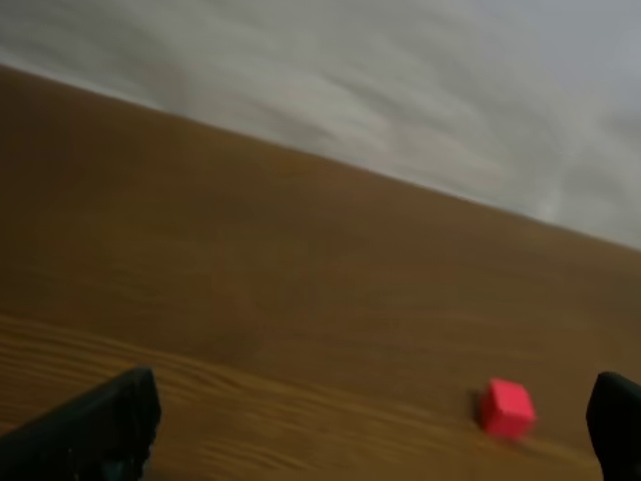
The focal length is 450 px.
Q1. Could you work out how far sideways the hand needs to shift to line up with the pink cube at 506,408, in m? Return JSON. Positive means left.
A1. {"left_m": -0.089}

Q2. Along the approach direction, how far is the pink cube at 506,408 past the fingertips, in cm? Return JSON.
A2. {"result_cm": 15.0}

